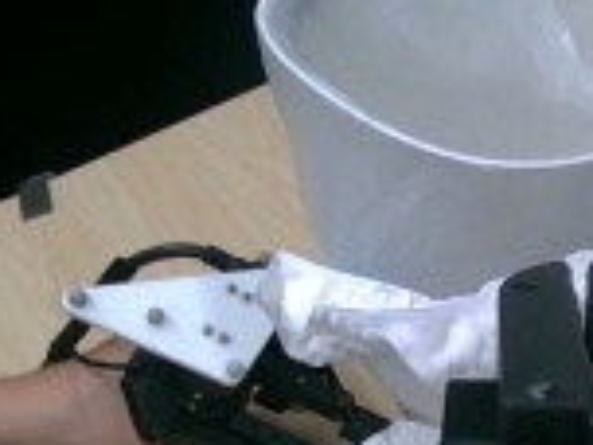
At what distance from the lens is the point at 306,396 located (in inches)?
16.46

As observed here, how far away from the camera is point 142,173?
68.4 cm

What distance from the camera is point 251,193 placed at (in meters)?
0.637

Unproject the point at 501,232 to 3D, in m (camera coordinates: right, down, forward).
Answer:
(0.060, 0.003, 0.243)

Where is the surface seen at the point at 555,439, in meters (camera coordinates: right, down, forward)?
(0.023, 0.019, 0.072)

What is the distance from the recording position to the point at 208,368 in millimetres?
351

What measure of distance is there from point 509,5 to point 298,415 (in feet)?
0.819

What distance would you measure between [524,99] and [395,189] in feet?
0.518

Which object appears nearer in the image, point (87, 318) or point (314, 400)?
point (87, 318)

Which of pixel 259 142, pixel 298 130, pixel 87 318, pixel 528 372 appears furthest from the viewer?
pixel 259 142

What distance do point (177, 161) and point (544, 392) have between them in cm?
62.3

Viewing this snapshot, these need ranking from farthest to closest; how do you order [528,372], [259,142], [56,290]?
[259,142] → [56,290] → [528,372]

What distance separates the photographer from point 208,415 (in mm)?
390

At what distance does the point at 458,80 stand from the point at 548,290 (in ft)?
0.958

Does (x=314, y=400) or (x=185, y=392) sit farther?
(x=314, y=400)

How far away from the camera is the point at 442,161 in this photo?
0.776 ft

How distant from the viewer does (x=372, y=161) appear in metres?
0.262

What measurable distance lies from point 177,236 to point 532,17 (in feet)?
1.064

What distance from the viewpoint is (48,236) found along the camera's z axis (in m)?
0.653

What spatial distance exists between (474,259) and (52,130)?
1.301 meters

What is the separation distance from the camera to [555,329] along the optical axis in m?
0.087

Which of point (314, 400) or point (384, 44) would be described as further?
point (314, 400)

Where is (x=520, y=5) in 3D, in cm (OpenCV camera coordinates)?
(10.1, -9.8, 37.5)
